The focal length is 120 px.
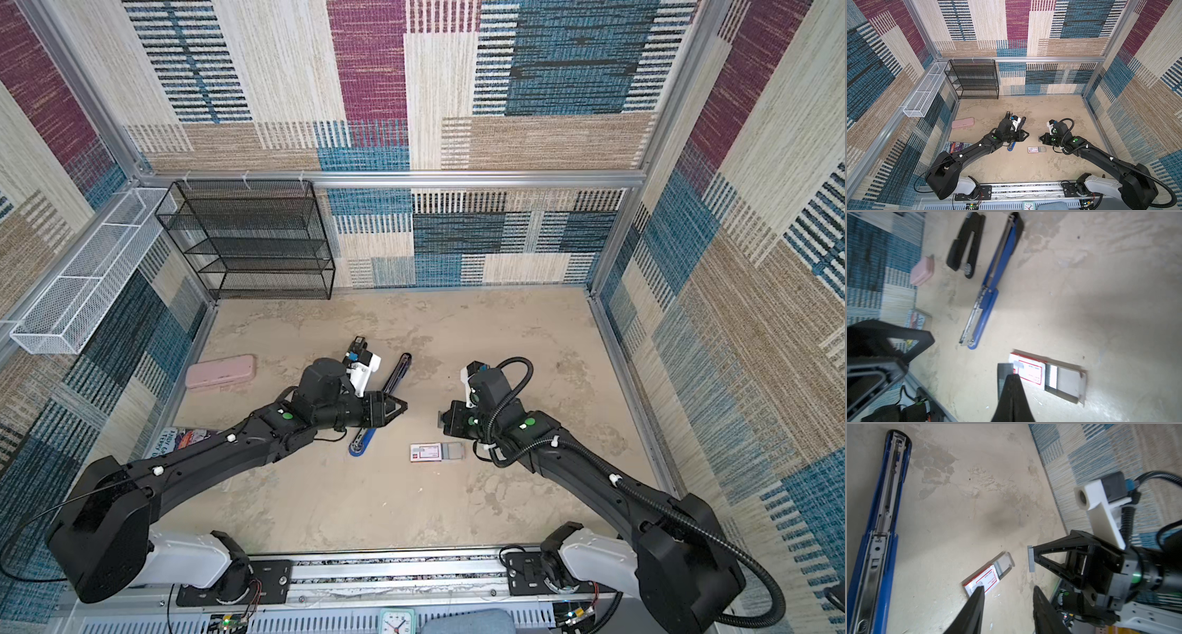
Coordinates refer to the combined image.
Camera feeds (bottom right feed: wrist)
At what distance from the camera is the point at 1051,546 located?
6.74 inches

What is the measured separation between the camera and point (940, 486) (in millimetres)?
221

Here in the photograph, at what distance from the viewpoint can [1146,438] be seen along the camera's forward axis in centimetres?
38.9

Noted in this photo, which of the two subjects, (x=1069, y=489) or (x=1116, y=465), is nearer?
(x=1116, y=465)

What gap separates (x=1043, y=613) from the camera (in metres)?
0.067

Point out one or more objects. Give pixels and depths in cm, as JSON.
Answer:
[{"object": "blue stapler", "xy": [883, 515], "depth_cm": 14.3}]

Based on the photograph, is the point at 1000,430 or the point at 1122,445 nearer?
the point at 1000,430

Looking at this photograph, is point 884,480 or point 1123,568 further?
point 884,480

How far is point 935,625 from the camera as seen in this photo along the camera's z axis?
0.571ft

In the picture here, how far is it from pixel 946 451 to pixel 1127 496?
0.316 metres

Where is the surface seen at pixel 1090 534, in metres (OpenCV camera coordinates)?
(0.129, 0.013, 0.183)

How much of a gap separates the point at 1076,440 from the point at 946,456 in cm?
54.9

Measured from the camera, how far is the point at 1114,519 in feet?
0.500

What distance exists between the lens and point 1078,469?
21.13 inches

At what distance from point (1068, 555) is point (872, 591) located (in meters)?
0.242

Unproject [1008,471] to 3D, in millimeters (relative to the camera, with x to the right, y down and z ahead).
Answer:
(2, -162, 376)

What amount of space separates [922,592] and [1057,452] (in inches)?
27.27

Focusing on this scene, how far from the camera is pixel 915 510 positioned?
187 millimetres
